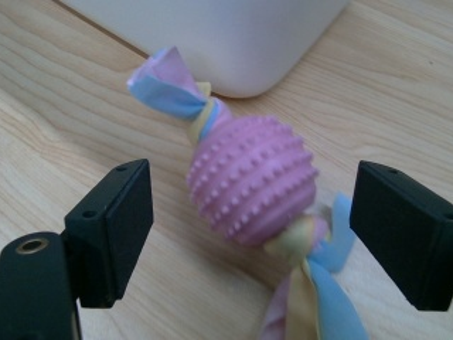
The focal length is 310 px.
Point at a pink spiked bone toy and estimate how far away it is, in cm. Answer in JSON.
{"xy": [252, 174], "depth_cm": 11.4}
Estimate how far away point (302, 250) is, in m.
0.126
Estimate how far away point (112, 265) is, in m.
0.069
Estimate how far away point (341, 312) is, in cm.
11.9
